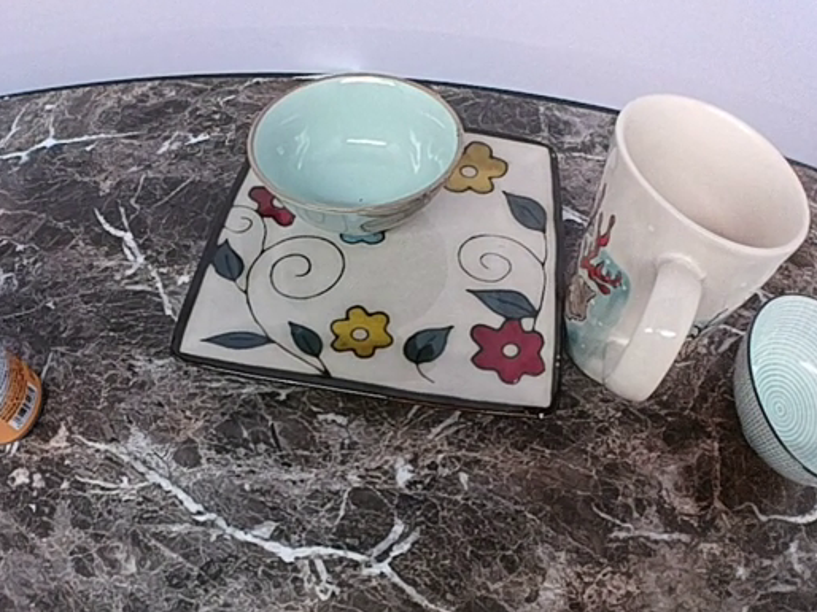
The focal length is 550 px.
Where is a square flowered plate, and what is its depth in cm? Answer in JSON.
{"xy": [433, 309], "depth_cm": 30.2}
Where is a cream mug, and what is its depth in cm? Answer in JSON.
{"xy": [701, 210], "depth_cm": 22.8}
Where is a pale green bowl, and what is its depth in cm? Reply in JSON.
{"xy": [808, 372], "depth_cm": 25.2}
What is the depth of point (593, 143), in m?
0.375
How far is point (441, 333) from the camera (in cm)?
29.5
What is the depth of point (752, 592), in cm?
22.5
